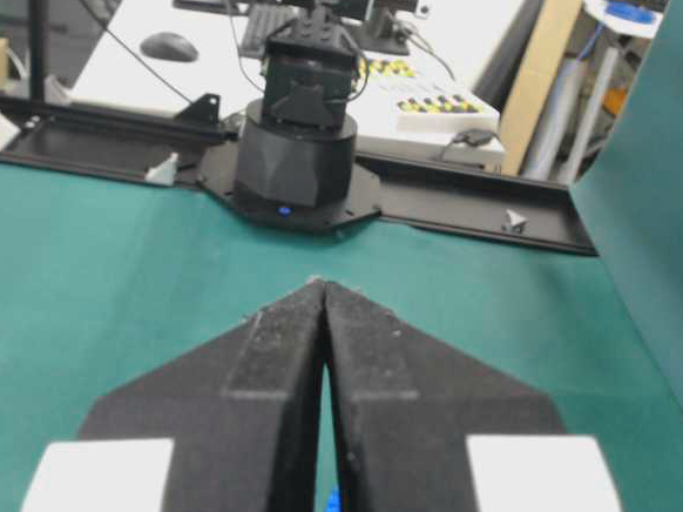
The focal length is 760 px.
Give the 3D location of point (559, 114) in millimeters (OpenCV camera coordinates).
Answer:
(787, -512, 2789)

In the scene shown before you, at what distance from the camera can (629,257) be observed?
2.389ft

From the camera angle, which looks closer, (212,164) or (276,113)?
(276,113)

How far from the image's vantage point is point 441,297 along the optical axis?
0.72 m

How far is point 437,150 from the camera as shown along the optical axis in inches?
45.39

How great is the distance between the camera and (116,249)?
0.68 metres

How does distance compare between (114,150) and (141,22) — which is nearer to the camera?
(114,150)

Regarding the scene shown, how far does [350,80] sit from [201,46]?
2.142 ft

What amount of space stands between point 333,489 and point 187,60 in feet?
2.91

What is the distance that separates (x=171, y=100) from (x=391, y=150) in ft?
1.06

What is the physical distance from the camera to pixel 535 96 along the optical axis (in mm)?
2686

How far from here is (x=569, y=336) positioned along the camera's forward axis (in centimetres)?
70.9

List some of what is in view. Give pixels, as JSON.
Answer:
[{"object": "gear", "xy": [330, 506]}]

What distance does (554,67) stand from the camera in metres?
2.64

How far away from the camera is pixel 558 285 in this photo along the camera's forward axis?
2.591 feet

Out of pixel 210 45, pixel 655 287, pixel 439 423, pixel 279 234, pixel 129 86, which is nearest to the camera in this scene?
pixel 439 423

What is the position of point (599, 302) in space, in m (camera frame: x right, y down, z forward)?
(0.261, 0.047, 0.777)

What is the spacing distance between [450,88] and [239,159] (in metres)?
0.63
